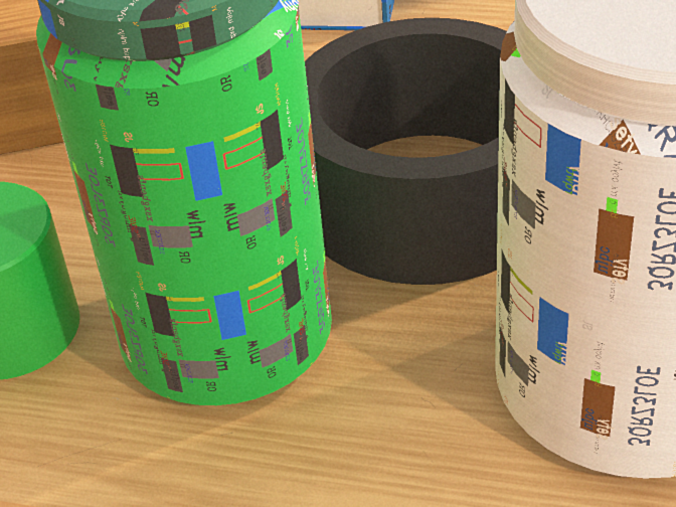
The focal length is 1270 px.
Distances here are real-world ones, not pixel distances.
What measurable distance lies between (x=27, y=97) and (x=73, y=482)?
182mm

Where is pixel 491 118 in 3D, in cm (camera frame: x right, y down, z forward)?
(5.9, -5.2, 49.4)

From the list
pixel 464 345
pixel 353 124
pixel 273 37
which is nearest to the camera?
pixel 273 37

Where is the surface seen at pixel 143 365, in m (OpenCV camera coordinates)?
(-0.062, 0.036, 0.406)

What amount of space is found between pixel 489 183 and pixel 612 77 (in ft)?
0.44

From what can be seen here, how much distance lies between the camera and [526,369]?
372 mm

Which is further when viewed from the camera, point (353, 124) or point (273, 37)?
point (353, 124)

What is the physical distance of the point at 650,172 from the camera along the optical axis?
0.30m

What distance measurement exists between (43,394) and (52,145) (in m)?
0.14

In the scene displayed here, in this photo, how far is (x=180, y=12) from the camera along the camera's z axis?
0.32 metres

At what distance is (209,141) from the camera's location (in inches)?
13.30

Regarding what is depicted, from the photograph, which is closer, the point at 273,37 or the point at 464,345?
the point at 273,37

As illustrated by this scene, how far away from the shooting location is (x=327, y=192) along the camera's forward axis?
0.44 meters

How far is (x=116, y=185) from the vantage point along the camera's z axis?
0.35 metres

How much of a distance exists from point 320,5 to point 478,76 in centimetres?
11.4

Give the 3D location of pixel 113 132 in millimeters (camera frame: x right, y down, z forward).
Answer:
(-60, -32, 337)

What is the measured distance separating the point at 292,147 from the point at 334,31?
228 mm

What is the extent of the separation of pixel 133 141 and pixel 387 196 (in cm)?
11.4

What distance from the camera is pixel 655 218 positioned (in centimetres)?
30.8

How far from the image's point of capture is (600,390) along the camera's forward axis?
354 mm

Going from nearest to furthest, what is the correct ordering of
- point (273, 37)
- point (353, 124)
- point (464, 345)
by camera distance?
point (273, 37) → point (464, 345) → point (353, 124)

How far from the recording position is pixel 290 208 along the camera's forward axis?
371 millimetres
